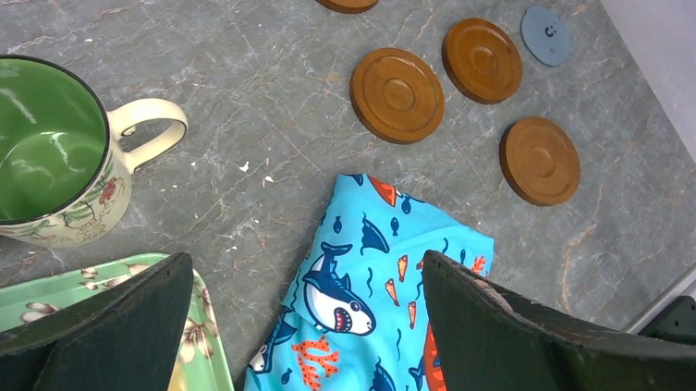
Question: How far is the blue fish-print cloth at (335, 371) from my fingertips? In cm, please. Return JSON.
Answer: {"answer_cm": 21.4}

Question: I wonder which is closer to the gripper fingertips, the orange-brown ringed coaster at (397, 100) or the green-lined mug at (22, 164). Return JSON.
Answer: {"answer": "green-lined mug"}

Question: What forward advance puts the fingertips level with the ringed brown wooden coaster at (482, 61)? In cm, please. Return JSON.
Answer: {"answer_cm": 36.2}

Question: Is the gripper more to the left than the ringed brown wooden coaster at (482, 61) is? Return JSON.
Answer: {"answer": true}

